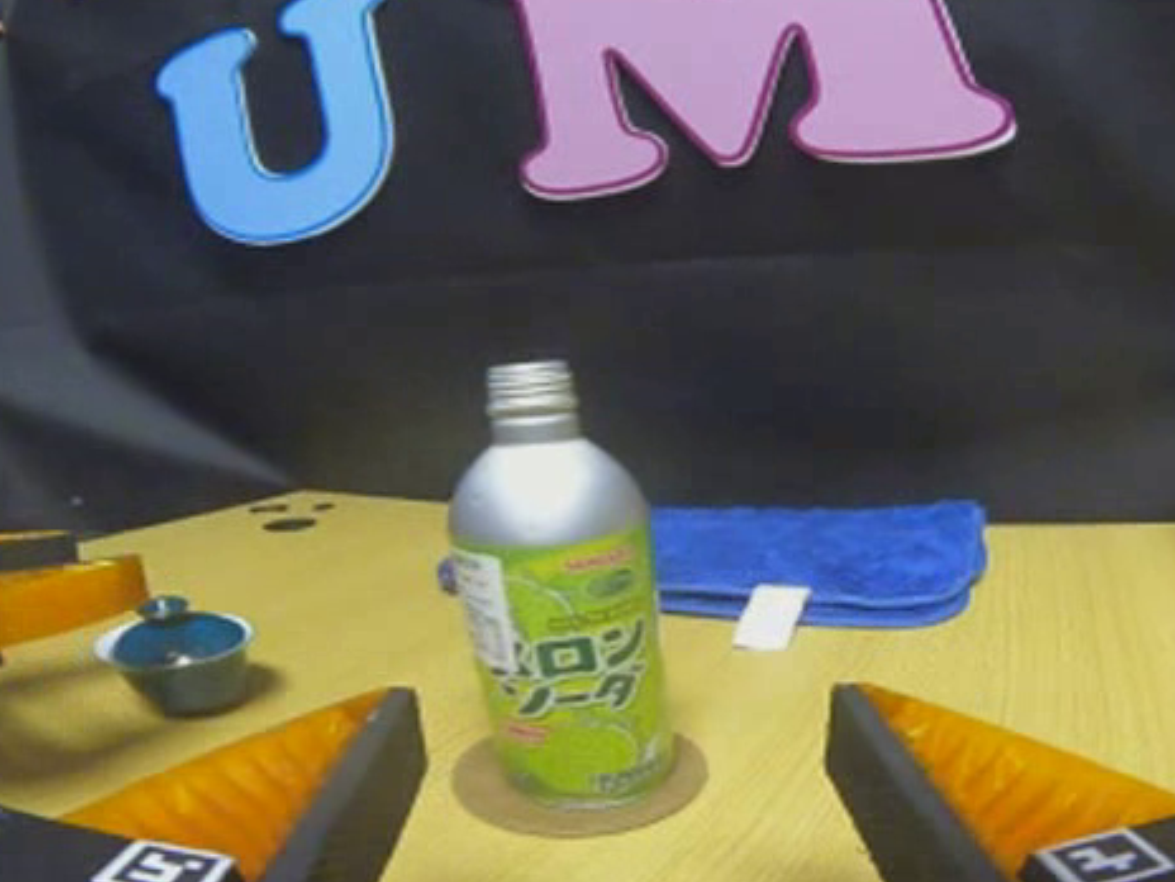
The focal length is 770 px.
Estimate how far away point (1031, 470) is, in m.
0.49
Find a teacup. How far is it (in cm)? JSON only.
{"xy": [181, 652], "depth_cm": 31.5}
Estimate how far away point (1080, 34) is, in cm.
35.5
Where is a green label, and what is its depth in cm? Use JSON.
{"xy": [555, 617], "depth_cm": 22.0}
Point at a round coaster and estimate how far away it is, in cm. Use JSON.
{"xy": [586, 819], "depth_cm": 23.9}
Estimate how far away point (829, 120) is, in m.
0.45
